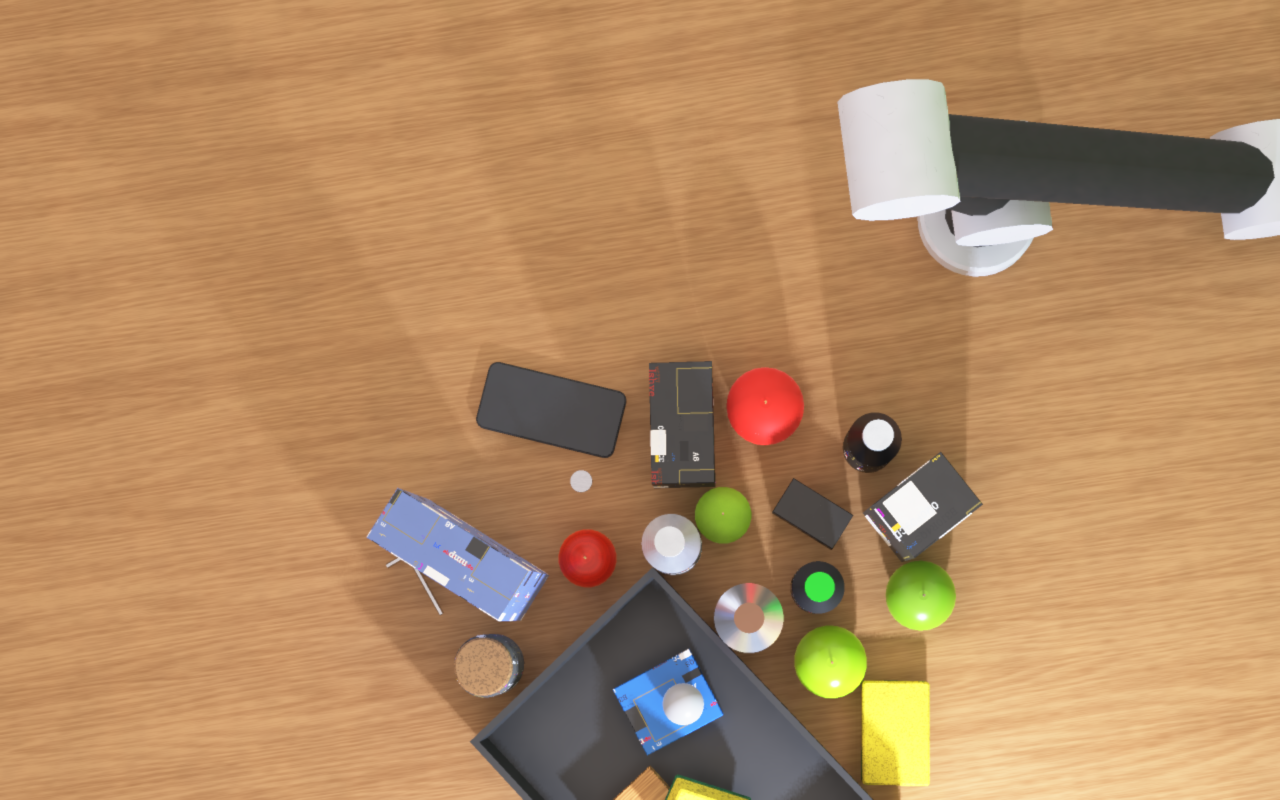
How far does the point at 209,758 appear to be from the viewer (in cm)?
218.9

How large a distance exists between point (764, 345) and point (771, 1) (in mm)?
382

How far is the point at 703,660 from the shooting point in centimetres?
217.2

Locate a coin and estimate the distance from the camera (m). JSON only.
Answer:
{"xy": [581, 481], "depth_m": 2.199}

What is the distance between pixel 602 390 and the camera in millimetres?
2202

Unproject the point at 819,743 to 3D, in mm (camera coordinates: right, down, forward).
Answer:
(184, 352, 2095)

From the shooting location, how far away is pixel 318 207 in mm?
2246

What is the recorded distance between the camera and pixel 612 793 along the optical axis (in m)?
2.162

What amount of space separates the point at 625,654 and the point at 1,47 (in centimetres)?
97.0

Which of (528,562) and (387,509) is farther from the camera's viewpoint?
(528,562)

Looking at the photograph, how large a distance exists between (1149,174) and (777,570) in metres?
0.570

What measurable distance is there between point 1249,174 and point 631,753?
87.0 cm

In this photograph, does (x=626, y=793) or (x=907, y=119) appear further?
(x=626, y=793)

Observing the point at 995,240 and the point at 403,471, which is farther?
the point at 403,471

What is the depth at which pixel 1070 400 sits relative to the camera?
7.172 ft

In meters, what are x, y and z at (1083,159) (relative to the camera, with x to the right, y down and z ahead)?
(0.414, -0.224, 1.906)

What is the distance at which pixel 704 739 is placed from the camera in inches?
85.18

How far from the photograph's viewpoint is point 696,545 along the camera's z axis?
2.066m
